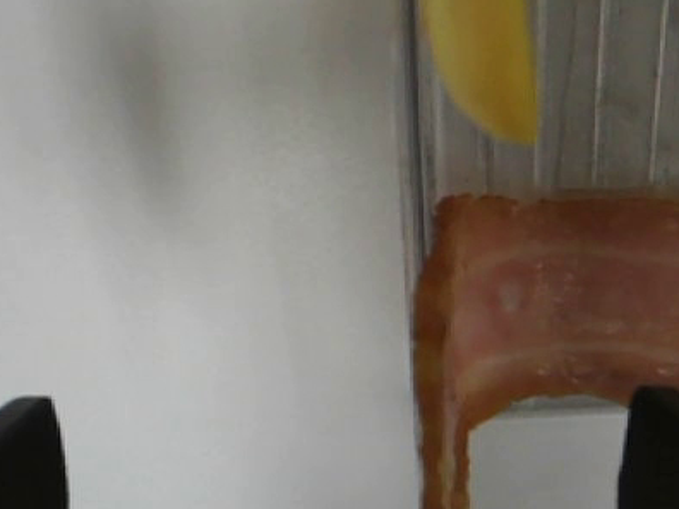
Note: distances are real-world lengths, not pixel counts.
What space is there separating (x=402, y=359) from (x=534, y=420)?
0.035 m

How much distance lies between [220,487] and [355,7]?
119 mm

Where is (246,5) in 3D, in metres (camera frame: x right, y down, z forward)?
(-0.017, -0.045, 0.153)

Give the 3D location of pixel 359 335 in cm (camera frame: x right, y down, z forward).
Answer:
(0.4, 1.8, 18.6)

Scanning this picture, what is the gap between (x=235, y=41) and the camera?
156mm

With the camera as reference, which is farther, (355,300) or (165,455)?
(165,455)

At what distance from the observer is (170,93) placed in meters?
0.161

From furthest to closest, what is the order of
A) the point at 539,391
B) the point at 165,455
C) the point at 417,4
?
the point at 165,455, the point at 539,391, the point at 417,4

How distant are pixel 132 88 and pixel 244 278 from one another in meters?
0.046

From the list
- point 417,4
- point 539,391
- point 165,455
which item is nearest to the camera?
point 417,4

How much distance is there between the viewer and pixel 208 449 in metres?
0.201

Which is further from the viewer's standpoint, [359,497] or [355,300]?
[359,497]

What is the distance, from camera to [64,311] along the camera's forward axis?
184 mm

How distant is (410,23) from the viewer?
0.154 m

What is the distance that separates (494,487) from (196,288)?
86mm

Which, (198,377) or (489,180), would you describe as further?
(198,377)

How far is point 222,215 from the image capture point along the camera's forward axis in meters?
0.173

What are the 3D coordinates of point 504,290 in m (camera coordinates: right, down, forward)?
(0.032, 0.007, 0.165)

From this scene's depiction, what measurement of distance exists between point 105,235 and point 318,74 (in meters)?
0.056

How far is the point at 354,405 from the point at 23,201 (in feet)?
0.276

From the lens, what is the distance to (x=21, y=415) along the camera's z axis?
109mm

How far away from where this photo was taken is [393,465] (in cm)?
20.2

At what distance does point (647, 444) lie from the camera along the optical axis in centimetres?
11.3
